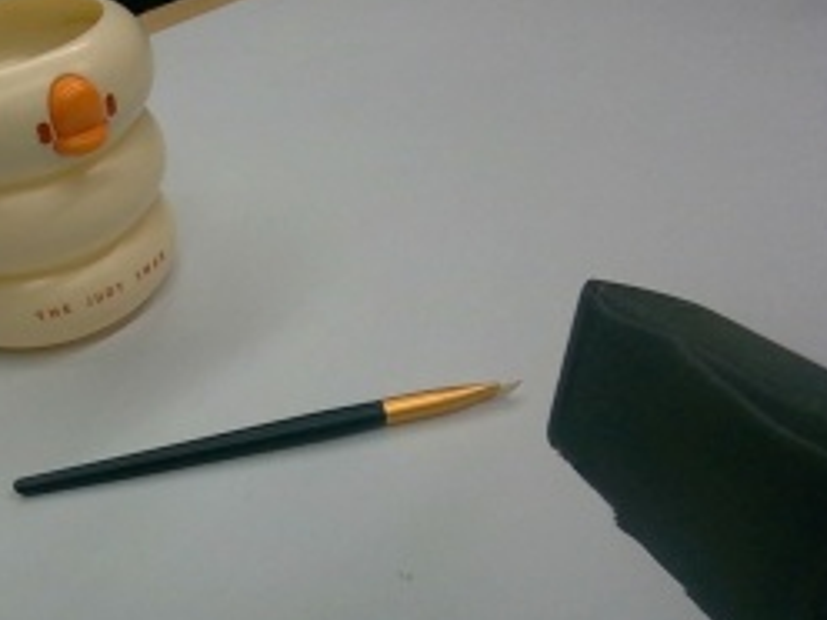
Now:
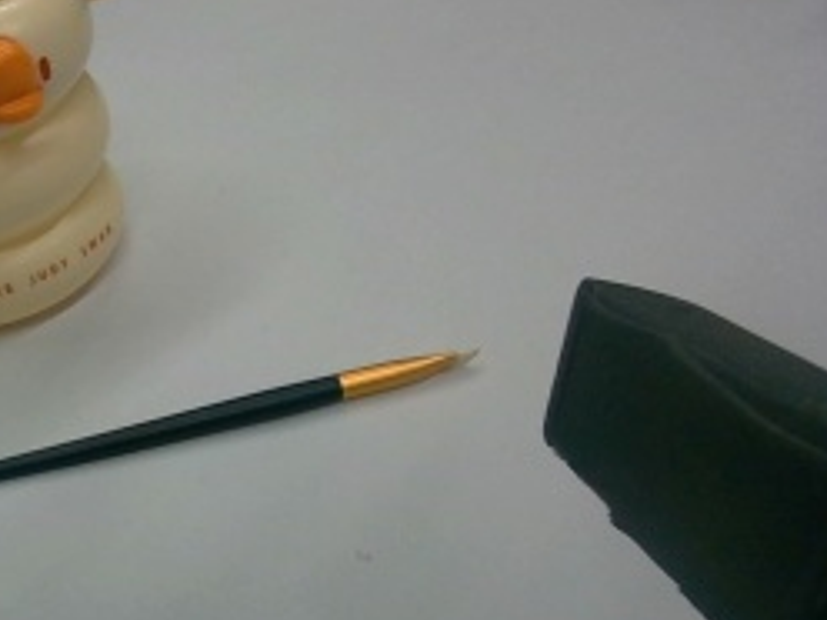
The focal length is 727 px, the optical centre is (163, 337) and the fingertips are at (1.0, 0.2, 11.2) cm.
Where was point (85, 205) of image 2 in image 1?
[140, 232]
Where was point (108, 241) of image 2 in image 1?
[161, 267]
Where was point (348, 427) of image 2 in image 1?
[389, 451]
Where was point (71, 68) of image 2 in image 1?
[134, 104]
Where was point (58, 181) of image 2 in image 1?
[116, 209]
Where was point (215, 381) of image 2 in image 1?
[261, 403]
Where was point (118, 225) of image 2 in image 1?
[171, 252]
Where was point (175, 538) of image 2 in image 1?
[220, 551]
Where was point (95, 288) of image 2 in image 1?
[147, 311]
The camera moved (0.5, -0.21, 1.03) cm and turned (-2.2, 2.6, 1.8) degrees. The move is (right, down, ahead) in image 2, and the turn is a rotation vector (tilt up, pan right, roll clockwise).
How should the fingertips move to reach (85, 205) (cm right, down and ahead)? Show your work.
Match in image 1: (140, 232)
Lens distortion: small
Without the rotation = (140, 232) rotated by (2.2, -2.6, -1.8) degrees = (103, 204)
Parallax in x = 103 - 85 = 18 px
Pixels from centre = 103 - 163 = -60 px
Depth = (focal length × move right - pixels from centre × move ahead) / parallax = (727 × 0.5 - (-60) × 1.03) / 18 = (363.5 - (-61.8)) / 18 = 425.3 / 18 = 23.6 cm
Right of the camera = (x - centre x) × depth / focal length = (85 - 163) × 23.6 / 727 = -2.5 cm
Down from the camera = (y - centre y) × depth / focal length = (205 - 337) × 23.6 / 727 = -4.3 cm
Offset = (right, down, depth) - fingertips = (-2.5, -4.3, 23.6) - (1.0, 0.2, 11.2) = (-3.5, -4.5, 12.4) cm
Between the fingers? no
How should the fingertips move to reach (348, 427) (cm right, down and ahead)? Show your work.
Match in image 1: (389, 451)
Lens distortion: small
Without the rotation = (389, 451) rotated by (2.2, -2.6, -1.8) degrees = (355, 415)
Parallax in y = 415 - 427 = -12 px
Pixels from centre = 415 - 337 = 78 px
Depth = (focal length × move down - pixels from centre × move ahead) / parallax = (727 × (-0.21) - 78 × 1.03) / (-12) = (-152.67 - 80.34) / (-12) = -233.01 / (-12) = 19.4 cm
Right of the camera = (x - centre x) × depth / focal length = (348 - 163) × 19.4 / 727 = 4.9 cm
Down from the camera = (y - centre y) × depth / focal length = (427 - 337) × 19.4 / 727 = 2.4 cm
Offset = (right, down, depth) - fingertips = (4.9, 2.4, 19.4) - (1.0, 0.2, 11.2) = (3.9, 2.2, 8.2) cm
Between the fingers? no
